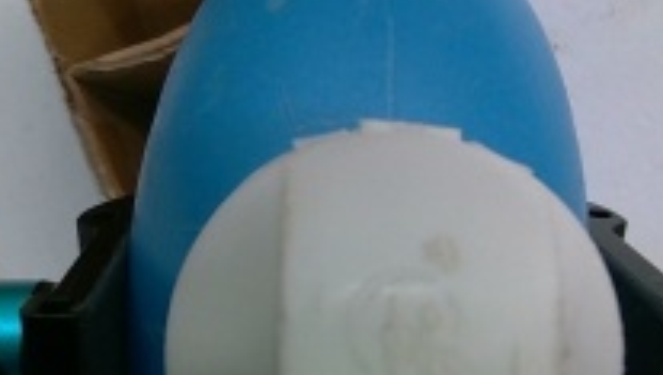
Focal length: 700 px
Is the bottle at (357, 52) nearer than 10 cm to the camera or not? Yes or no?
yes
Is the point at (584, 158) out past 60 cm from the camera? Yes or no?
no
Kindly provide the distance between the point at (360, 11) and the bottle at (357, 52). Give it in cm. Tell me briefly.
It's about 0.7 cm.
